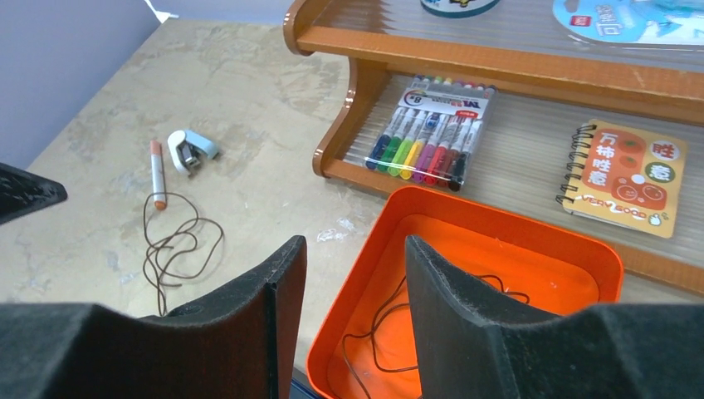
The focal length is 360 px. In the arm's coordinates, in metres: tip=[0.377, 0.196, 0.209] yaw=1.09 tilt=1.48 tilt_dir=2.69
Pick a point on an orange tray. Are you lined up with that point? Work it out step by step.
Orange tray: pixel (553, 265)
Going straight down, the gripper lands at: (411, 343)
Gap right in the picture ≈ 0.129 m
Gap up in the picture ≈ 0.057 m
Picture right, in the arm's axes = (cos(yaw), sin(yaw)) = (cos(1.09), sin(1.09)) = (0.462, 0.887)
Picture up, in the arm's axes = (-sin(yaw), cos(yaw)) = (-0.887, 0.462)
Move = gap right × picture right + gap up × picture up = 0.129 × (0.462, 0.887) + 0.057 × (-0.887, 0.462) = (0.009, 0.141) m
New position = tip + move = (0.377, 0.196) + (0.009, 0.141) = (0.386, 0.337) m
Distance to move = √(0.009² + 0.141²) = 0.141 m
Lined up (within 0.02 m)? 0.141 ≥ 0.02, so no
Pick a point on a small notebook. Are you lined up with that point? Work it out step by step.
Small notebook: pixel (627, 160)
Going straight down, the gripper lands at: (411, 343)
Gap right in the picture ≈ 0.207 m
Gap up in the picture ≈ 0.137 m
Picture right, in the arm's axes = (cos(yaw), sin(yaw)) = (cos(1.09), sin(1.09)) = (0.462, 0.887)
Picture up, in the arm's axes = (-sin(yaw), cos(yaw)) = (-0.887, 0.462)
Move = gap right × picture right + gap up × picture up = 0.207 × (0.462, 0.887) + 0.137 × (-0.887, 0.462) = (-0.026, 0.247) m
New position = tip + move = (0.377, 0.196) + (-0.026, 0.247) = (0.351, 0.443) m
Distance to move = √((-0.026)² + 0.247²) = 0.248 m
Lined up (within 0.02 m)? 0.248 ≥ 0.02, so no
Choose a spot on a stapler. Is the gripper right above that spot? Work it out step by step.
Stapler: pixel (189, 145)
Going straight down, the gripper lands at: (411, 343)
Gap right in the picture ≈ -0.271 m
Gap up in the picture ≈ 0.257 m
Picture right, in the arm's axes = (cos(yaw), sin(yaw)) = (cos(1.09), sin(1.09)) = (0.462, 0.887)
Picture up, in the arm's axes = (-sin(yaw), cos(yaw)) = (-0.887, 0.462)
Move = gap right × picture right + gap up × picture up = -0.271 × (0.462, 0.887) + 0.257 × (-0.887, 0.462) = (-0.353, -0.122) m
New position = tip + move = (0.377, 0.196) + (-0.353, -0.122) = (0.024, 0.074) m
Distance to move = √((-0.353)² + (-0.122)²) = 0.373 m
Lined up (within 0.02 m)? 0.373 ≥ 0.02, so no
